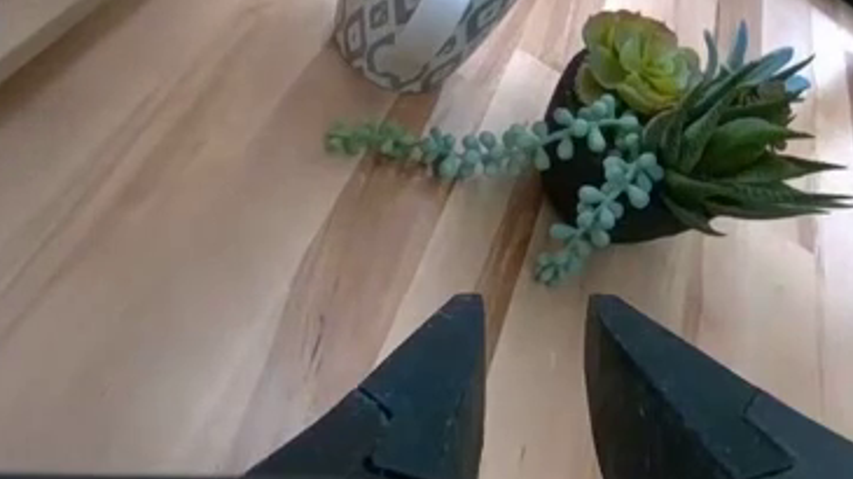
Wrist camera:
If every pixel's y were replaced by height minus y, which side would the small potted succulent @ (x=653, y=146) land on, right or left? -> right
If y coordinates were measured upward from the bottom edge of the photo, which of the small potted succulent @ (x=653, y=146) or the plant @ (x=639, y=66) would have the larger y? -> the plant
